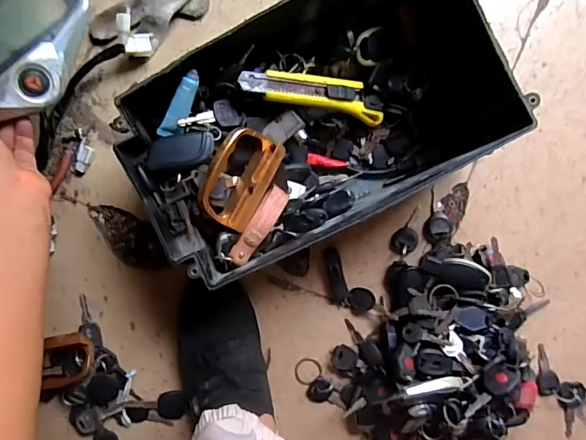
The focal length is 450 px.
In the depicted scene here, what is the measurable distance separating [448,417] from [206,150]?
364 millimetres

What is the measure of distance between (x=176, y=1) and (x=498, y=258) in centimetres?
46.3

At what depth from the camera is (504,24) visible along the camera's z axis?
1.803 feet

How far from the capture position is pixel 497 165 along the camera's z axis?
1.796 feet

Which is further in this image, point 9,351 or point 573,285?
point 573,285

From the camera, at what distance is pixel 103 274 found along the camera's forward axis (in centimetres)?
53.1

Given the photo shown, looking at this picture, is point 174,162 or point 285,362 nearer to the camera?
point 174,162

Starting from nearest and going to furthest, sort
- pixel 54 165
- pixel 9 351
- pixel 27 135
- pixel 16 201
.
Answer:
pixel 9 351, pixel 16 201, pixel 27 135, pixel 54 165

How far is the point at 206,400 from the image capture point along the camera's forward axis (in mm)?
463

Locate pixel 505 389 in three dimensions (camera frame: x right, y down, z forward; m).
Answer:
(0.213, 0.172, 0.465)

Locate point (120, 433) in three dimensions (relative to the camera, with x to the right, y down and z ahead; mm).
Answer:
(-211, 260, 524)

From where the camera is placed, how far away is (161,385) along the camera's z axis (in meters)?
0.529

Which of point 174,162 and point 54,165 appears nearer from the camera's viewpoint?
point 174,162

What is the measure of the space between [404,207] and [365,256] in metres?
0.072

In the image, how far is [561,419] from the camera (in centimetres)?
55.3

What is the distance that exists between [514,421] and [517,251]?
19.1cm

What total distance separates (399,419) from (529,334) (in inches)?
7.32

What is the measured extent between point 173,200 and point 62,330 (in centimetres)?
23.8

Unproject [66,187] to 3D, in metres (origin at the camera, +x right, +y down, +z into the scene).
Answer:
(-0.271, -0.038, 0.525)

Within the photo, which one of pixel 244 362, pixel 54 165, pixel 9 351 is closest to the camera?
pixel 9 351

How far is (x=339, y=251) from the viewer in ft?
1.765

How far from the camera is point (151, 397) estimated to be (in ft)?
1.726

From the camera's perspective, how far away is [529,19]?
1.807 feet
